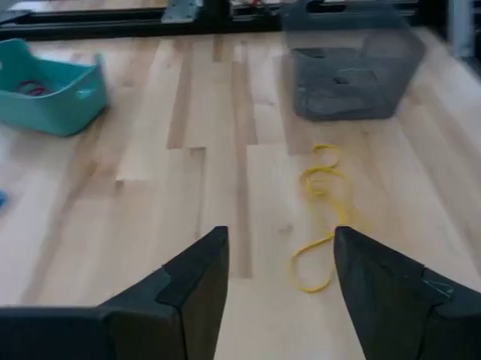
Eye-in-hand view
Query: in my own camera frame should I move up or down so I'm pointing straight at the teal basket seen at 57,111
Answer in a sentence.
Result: The gripper should go up.
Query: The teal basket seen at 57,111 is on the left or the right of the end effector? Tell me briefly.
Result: Left, judging by the image.
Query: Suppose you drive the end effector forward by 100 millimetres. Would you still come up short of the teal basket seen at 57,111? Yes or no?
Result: Yes
